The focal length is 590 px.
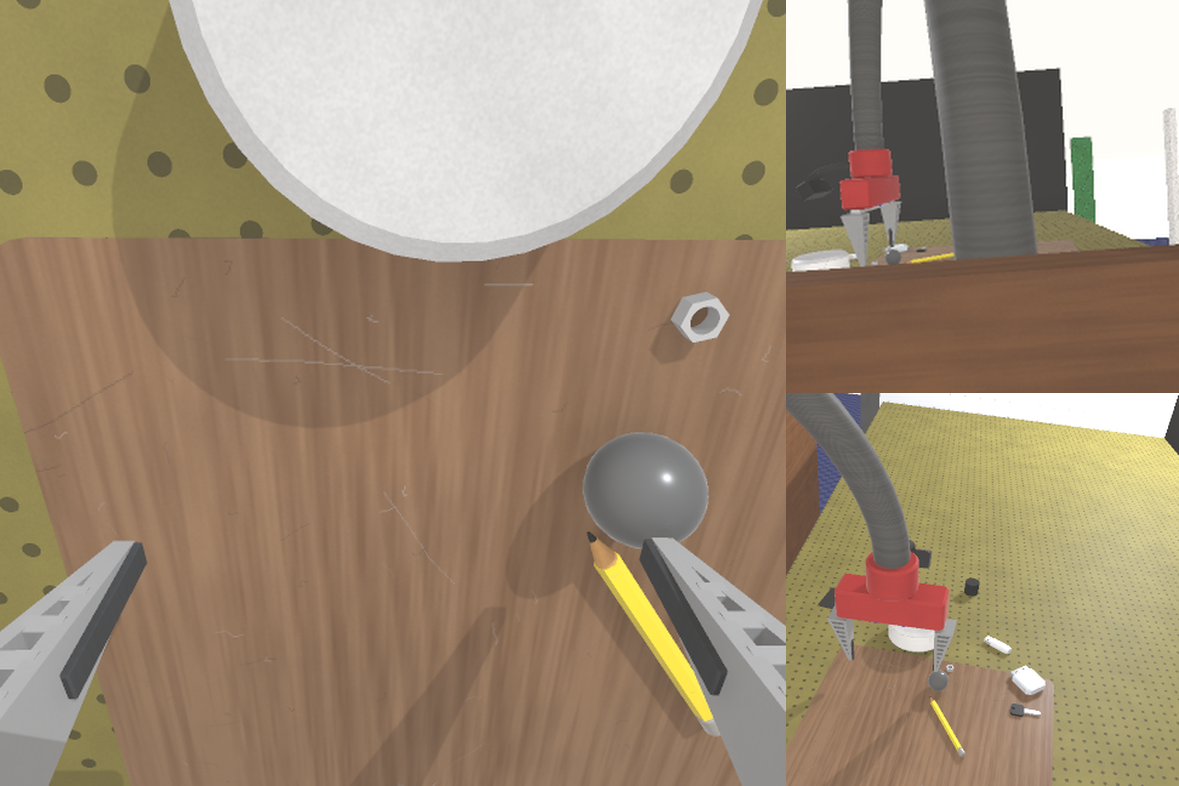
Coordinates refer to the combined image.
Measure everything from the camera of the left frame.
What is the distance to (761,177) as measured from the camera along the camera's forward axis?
0.414 ft

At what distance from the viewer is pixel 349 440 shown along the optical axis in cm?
15.0

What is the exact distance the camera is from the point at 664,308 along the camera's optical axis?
138 millimetres

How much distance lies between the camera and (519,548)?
16.8cm

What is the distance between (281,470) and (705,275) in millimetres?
112

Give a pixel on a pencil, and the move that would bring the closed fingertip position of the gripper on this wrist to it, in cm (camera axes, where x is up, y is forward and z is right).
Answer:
[652, 629], offset (-3.6, 4.8, 7.6)

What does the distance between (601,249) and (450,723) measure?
0.532 ft

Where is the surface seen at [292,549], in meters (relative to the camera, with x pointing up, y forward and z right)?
(-0.043, 0.165, -0.028)

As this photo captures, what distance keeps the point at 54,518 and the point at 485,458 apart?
0.376 feet

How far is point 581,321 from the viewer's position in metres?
0.139

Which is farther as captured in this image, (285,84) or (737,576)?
(737,576)

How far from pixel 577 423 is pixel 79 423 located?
0.123 meters

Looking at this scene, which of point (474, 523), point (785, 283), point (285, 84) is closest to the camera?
point (285, 84)

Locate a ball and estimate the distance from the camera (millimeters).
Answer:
(644, 489), 131 millimeters

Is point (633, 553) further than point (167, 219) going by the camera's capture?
Yes

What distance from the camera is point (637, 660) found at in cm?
19.1

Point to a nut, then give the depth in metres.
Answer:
(707,324), 0.138 metres

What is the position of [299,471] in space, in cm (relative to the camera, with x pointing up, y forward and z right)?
(-2.1, 15.4, -2.4)

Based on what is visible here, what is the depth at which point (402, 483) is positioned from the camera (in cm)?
15.7

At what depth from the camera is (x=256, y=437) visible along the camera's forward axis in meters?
0.148
